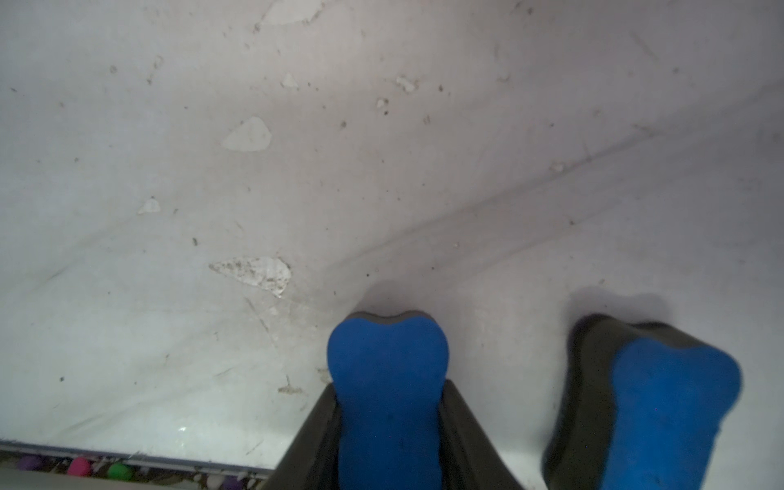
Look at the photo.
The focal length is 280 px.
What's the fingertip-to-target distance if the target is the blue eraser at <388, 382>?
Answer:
0.016m
